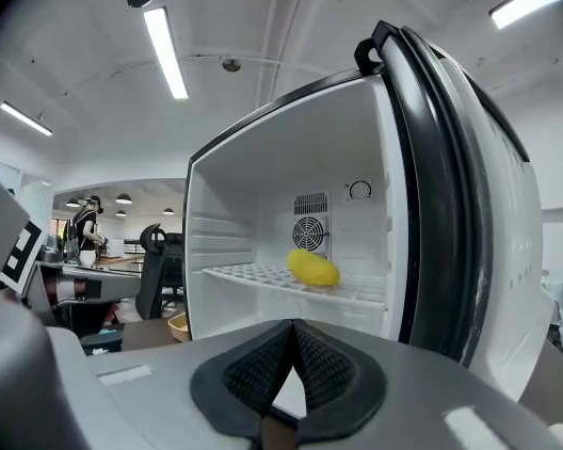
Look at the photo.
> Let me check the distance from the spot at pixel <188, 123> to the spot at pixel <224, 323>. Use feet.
11.5 feet.
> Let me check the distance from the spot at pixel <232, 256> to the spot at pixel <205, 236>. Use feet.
0.3 feet.
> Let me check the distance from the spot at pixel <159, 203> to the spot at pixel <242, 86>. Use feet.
11.2 feet.
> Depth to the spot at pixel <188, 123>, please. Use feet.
8.5 feet.
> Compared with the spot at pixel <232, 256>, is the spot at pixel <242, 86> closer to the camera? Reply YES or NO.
NO.
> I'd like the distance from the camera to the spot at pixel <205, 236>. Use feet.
1.2 feet.
